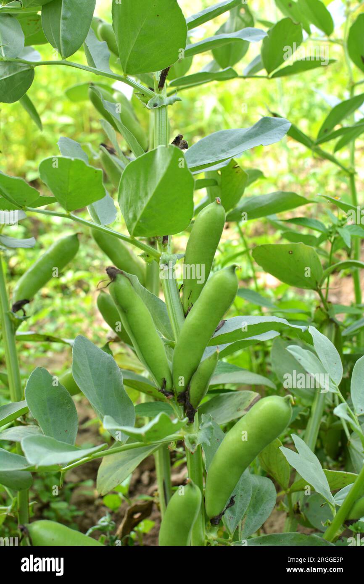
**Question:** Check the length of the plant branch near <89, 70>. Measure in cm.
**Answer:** 11 cm

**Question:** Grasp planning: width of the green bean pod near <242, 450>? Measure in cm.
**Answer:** 2 cm

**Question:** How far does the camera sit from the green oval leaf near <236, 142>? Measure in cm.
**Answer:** 59 cm

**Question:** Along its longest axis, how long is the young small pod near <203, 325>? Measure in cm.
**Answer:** 9 cm

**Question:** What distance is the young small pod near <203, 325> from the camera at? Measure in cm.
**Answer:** 52 cm

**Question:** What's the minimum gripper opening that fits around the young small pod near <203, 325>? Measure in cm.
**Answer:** 2 cm

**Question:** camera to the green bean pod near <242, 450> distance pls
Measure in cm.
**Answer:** 52 cm

